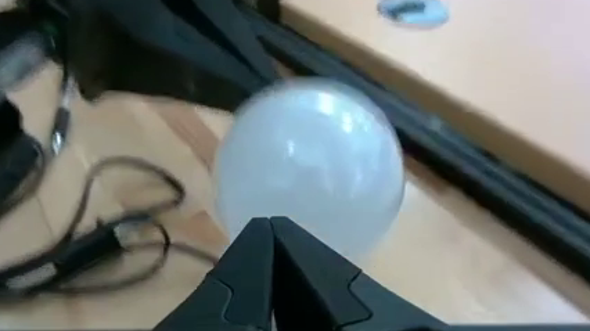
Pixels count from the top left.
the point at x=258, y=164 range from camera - 13.5 centimetres
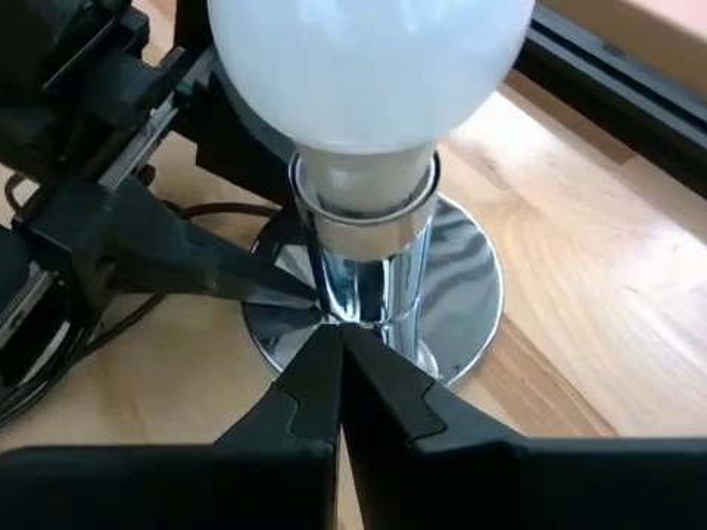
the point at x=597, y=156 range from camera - 23.1 centimetres
